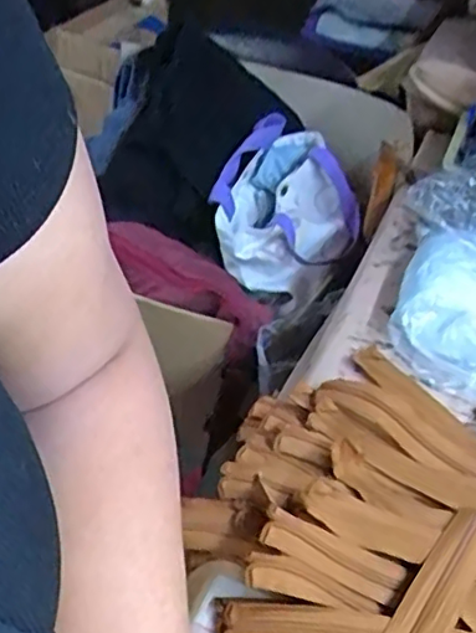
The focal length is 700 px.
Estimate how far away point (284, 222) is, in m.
0.812
